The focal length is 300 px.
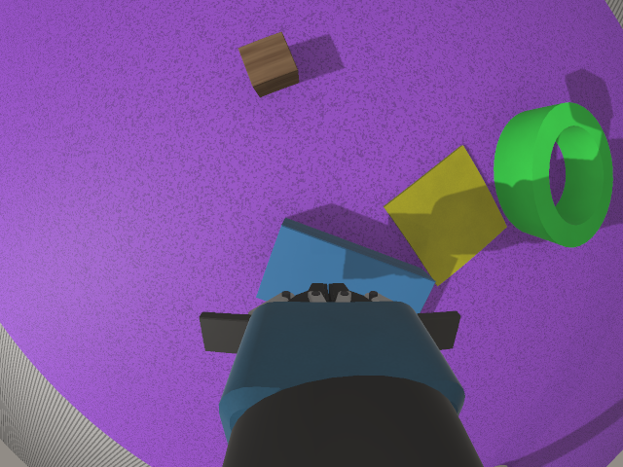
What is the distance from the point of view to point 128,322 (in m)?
0.23

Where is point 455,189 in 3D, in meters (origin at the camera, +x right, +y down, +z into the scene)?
(0.107, -0.033, 0.202)

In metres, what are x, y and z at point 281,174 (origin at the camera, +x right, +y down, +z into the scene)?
(-0.021, -0.041, 0.203)

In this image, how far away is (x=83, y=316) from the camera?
227 millimetres

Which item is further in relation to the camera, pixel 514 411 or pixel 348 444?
pixel 514 411

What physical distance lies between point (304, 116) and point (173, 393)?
27.9 cm

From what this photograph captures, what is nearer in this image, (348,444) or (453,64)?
(348,444)

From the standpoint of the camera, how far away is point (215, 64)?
0.18m

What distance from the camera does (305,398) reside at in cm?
5.2

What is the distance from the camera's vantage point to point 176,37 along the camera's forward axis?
17.9 centimetres

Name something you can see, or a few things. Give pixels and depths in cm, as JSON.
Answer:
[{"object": "tile", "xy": [447, 215], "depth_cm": 20.6}, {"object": "block", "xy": [339, 264], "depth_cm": 18.4}]

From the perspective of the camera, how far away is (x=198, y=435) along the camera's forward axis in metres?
0.26

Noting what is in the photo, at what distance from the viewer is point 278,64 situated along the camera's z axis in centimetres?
16.0

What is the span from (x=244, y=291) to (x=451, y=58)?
0.24 m

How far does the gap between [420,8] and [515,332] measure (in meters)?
0.30

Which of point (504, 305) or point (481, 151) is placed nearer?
point (481, 151)

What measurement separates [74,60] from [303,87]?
21.9 centimetres

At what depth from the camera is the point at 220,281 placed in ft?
0.72
